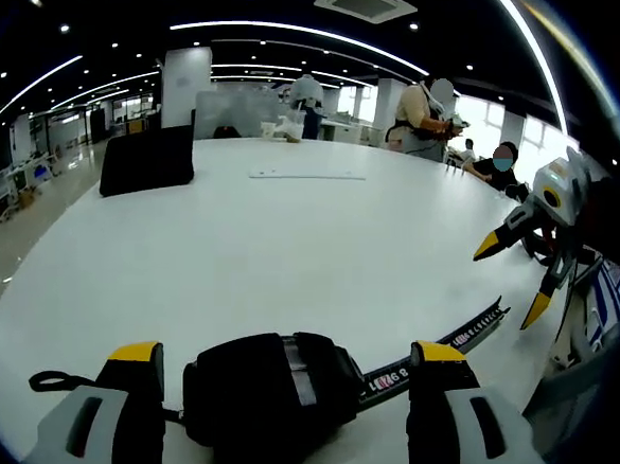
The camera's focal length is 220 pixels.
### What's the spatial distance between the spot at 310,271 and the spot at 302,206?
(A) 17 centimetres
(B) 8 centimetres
A

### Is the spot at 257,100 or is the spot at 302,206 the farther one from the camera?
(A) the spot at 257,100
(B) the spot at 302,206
A

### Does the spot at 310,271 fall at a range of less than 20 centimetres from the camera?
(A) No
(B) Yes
A

